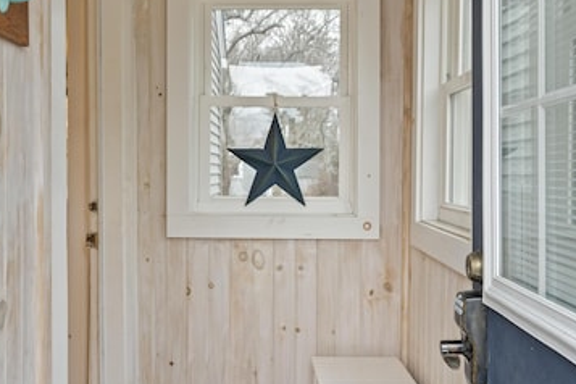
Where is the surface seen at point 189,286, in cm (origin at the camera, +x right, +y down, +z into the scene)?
(-41, 39, 234)

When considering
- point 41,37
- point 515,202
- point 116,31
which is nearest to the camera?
point 515,202

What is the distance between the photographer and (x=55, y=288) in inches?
52.9

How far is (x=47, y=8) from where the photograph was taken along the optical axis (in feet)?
4.15

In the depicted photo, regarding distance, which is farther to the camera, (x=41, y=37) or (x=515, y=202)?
(x=41, y=37)

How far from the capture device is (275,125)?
2.28 meters

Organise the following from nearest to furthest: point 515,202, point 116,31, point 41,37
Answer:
point 515,202
point 41,37
point 116,31

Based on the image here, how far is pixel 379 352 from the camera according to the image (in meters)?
2.37

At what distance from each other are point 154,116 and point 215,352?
39.2 inches

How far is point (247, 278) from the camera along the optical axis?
234cm

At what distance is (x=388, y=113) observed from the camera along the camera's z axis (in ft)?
7.62

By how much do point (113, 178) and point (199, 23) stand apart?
2.37ft

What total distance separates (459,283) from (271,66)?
1.14m

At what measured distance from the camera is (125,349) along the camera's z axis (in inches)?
85.9

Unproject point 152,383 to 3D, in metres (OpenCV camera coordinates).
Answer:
(-0.56, 0.78, 2.35)

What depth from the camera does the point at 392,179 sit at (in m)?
2.34

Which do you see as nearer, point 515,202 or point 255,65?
point 515,202

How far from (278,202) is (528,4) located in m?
1.59

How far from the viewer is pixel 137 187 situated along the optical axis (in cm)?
227

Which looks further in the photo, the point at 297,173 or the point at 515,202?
the point at 297,173

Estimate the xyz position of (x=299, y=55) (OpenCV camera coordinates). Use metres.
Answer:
(0.04, -0.56, 2.33)

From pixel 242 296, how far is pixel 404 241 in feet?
2.27

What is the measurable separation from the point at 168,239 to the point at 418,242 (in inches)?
38.8
